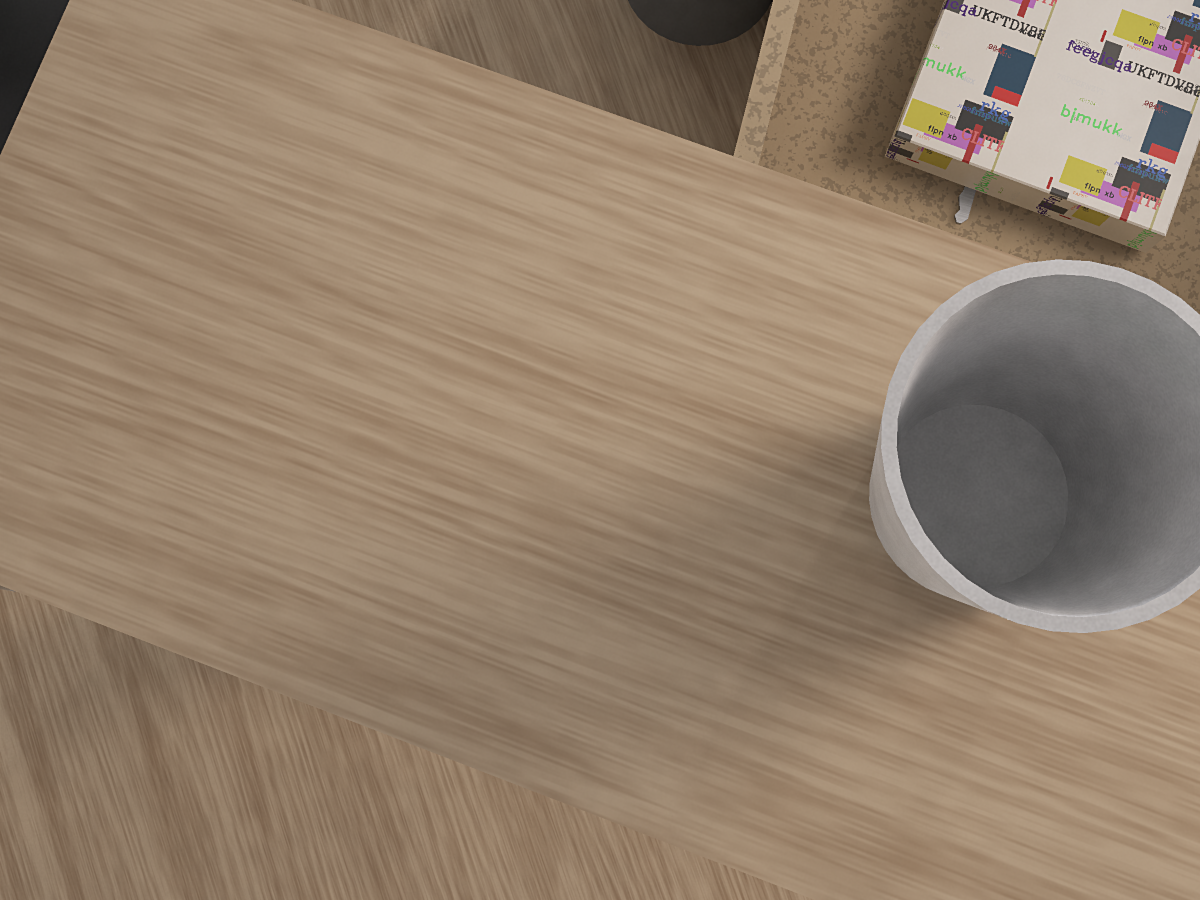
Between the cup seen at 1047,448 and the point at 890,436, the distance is 9.9 cm.
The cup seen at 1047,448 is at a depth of 38.6 cm.
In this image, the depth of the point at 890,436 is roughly 30.3 cm.
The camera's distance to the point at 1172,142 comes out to 68.9 cm.
